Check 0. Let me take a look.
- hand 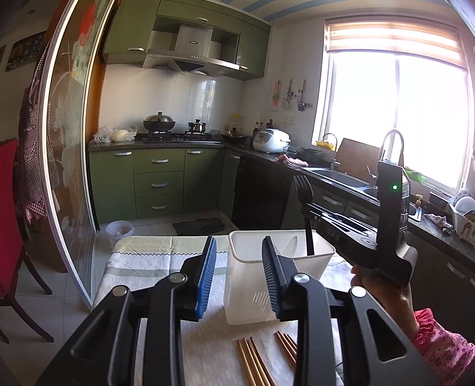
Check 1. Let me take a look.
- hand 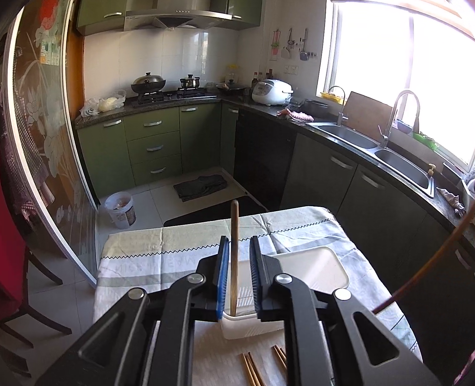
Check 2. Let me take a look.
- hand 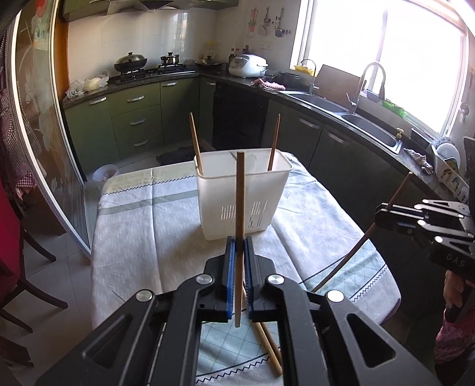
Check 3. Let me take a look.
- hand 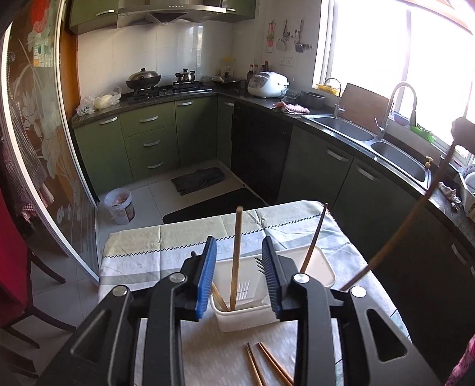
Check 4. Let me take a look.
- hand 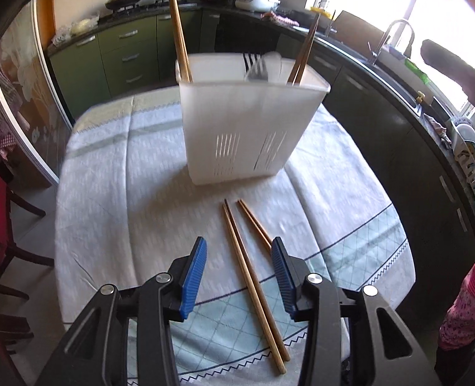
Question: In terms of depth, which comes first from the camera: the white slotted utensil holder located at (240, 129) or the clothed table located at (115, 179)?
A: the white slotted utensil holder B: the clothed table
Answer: A

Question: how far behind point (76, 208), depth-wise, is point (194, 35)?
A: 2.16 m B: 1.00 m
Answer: B

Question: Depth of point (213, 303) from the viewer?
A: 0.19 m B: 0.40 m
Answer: A

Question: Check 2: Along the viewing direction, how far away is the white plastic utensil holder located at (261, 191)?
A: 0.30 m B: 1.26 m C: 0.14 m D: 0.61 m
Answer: A

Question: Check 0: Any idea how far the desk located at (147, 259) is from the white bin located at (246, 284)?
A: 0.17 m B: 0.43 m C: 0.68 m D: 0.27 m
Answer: D

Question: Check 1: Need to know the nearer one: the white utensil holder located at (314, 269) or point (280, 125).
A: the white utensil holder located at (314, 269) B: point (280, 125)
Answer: A

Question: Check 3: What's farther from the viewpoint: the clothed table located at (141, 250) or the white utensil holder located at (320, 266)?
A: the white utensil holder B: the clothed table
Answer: B

